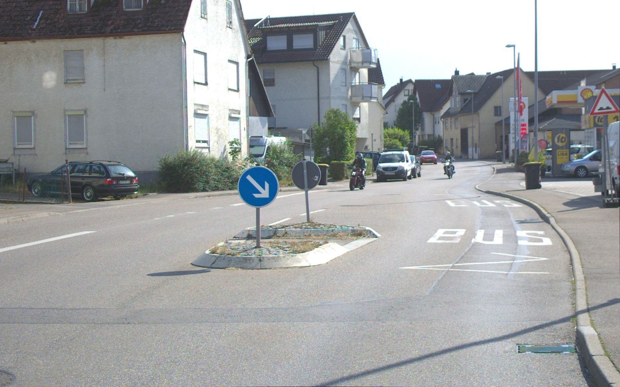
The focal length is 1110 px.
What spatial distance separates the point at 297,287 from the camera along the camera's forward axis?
13.3m

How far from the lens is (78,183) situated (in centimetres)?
4158

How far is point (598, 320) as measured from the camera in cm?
1050

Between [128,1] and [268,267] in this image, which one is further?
[128,1]

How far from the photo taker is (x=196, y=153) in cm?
4489

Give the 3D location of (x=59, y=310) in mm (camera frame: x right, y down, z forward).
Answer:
(-2565, 1239, 11415)

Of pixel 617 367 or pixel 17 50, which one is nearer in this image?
pixel 617 367

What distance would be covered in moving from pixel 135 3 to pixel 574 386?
137 feet

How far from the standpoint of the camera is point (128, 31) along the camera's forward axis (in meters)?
46.5

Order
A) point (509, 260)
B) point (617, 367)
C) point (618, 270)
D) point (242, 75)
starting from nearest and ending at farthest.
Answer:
point (617, 367)
point (618, 270)
point (509, 260)
point (242, 75)

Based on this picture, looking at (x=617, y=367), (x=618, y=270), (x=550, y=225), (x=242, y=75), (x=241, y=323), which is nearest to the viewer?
(x=617, y=367)

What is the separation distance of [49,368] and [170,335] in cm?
168

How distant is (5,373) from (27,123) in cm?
4131

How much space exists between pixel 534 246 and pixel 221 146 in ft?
102

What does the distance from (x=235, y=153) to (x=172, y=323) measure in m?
41.5

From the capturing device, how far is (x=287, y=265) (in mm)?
15386

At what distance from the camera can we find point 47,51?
4770 cm

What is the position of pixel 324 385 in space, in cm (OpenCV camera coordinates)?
(12, 136, 772)

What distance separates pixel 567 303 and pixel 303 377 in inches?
194

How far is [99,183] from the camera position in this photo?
41292mm

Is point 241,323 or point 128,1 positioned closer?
point 241,323

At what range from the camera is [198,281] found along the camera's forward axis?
46.0 ft

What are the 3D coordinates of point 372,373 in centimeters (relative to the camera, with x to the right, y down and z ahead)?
(47, 135, 813)
